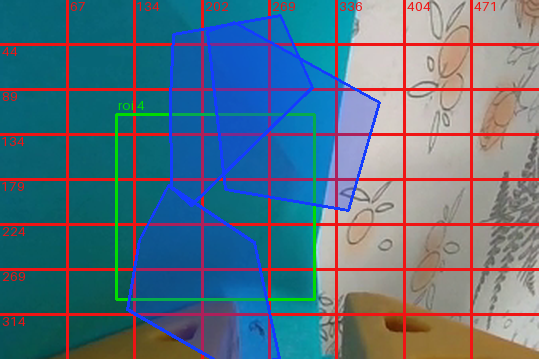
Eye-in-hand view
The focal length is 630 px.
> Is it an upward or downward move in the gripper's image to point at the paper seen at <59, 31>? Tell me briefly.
Up.
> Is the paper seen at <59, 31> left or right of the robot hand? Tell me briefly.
Going by the photo, left.
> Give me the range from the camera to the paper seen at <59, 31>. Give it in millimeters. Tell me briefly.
Approximately 66 millimeters.
